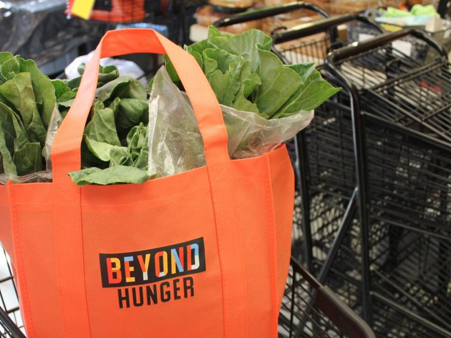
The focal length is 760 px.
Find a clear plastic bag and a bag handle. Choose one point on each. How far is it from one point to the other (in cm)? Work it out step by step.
Clear plastic bag: at (186, 132), depth ≈ 96.4 cm
Bag handle: at (88, 89), depth ≈ 91.3 cm
Gap across the image ≈ 12.8 cm
Depth gap = 96.4 - 91.3 = 5.1 cm
Distance = √(gap across the image² + depth gap²) = √(12.8² + 5.1²) = 13.8 cm
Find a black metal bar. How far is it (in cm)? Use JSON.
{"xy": [359, 180], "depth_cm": 141.0}
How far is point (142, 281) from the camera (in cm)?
89.5
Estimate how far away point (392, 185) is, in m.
1.442
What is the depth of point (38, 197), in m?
0.882
